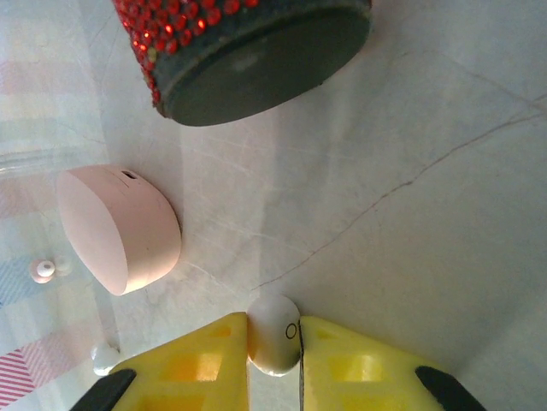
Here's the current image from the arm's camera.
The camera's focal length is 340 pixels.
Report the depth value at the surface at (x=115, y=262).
114 millimetres
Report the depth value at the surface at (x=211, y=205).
111 millimetres
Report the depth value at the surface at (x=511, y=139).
54 millimetres
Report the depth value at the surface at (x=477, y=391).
68 millimetres
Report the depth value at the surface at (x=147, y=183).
127 millimetres
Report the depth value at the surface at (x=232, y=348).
71 millimetres
